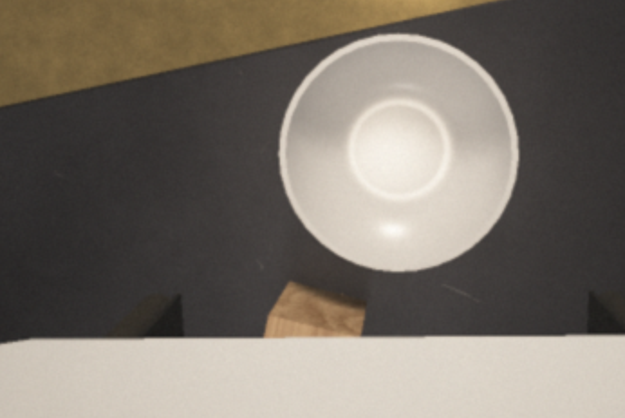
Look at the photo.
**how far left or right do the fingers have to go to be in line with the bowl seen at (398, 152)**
That's 0.8 cm right.

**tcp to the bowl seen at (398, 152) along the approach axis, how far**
Roughly 14.7 cm ahead of the tips.

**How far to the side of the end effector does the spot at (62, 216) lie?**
18.2 cm left or so.

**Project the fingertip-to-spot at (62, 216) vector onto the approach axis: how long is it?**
Around 16.0 cm to go.

